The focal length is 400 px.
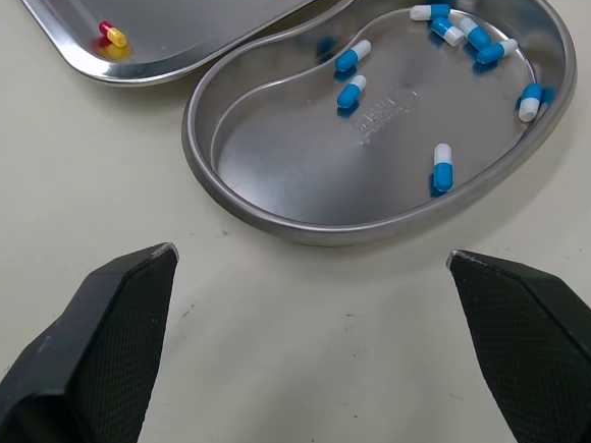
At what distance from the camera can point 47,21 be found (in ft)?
0.647

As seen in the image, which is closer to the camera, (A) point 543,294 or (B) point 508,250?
(A) point 543,294

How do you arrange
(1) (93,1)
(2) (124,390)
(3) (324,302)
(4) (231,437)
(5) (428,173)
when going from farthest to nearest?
1. (1) (93,1)
2. (5) (428,173)
3. (3) (324,302)
4. (4) (231,437)
5. (2) (124,390)

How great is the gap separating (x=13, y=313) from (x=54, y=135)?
8.9cm

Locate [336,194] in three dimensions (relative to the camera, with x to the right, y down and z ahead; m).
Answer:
(0.017, -0.012, 0.169)

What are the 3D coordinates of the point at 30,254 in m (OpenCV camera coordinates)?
(-0.112, 0.014, 0.164)

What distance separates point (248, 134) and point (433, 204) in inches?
3.53

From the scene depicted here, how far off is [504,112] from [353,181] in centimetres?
8.0

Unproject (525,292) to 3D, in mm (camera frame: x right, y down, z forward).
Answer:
(42, 13, 73)

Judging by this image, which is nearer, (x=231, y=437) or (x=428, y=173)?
(x=231, y=437)

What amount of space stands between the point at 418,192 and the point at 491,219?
31 mm

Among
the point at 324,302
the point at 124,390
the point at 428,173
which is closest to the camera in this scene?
the point at 124,390

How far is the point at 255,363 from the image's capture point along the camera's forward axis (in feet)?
0.450

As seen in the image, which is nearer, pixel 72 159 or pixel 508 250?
pixel 508 250

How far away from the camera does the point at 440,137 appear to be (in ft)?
0.591

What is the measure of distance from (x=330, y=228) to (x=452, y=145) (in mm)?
79

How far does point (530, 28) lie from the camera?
0.626 ft

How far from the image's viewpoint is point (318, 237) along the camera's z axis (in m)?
0.140

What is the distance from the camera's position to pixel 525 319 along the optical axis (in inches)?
2.87

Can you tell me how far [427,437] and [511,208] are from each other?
0.318 feet

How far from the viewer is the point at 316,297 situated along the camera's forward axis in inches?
5.83

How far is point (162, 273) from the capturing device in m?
0.091

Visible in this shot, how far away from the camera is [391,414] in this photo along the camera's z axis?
0.413ft
